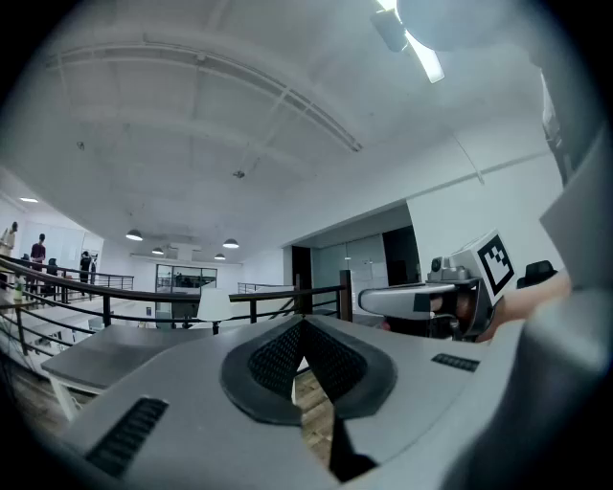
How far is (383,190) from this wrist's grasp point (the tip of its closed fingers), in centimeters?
246.1

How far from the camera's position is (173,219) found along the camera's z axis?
4439 mm

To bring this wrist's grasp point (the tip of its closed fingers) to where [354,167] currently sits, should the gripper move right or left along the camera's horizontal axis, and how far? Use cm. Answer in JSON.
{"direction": "right", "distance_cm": 93.8}

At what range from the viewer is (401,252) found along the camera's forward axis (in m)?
3.585

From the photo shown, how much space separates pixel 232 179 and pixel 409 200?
12.871ft

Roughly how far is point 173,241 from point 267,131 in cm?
648.9

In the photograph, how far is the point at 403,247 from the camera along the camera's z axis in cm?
354.8

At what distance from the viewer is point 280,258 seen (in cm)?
479.9

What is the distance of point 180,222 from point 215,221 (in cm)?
155.1

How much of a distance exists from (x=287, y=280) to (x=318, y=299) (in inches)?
62.75

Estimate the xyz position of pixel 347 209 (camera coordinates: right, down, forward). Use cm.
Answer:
(77.3, -67.9, 256.1)

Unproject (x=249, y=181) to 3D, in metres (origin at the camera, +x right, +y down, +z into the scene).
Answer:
(-1.477, -1.718, 3.514)

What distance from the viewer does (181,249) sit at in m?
5.330

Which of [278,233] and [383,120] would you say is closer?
[383,120]

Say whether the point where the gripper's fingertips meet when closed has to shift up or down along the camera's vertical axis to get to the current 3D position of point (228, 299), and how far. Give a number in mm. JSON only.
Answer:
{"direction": "down", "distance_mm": 272}

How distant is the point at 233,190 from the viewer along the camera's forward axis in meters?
3.802

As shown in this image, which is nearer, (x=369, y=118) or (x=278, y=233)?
(x=369, y=118)

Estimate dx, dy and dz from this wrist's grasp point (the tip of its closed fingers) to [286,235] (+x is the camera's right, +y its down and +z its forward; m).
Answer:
(-0.516, -0.329, 3.854)

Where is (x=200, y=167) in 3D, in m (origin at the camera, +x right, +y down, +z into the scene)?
(-2.501, -1.872, 2.772)

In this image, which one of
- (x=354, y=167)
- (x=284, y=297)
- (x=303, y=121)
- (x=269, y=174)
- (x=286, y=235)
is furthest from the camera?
(x=286, y=235)

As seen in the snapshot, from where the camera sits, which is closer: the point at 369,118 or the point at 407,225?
the point at 369,118

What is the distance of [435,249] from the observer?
1.466m

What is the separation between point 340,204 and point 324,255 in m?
3.146

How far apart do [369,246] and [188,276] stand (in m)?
8.258

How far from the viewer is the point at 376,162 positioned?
213.2 centimetres

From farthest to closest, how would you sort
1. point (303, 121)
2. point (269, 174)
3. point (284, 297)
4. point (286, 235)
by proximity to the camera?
1. point (286, 235)
2. point (269, 174)
3. point (303, 121)
4. point (284, 297)

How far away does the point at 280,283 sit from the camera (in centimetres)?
464.6
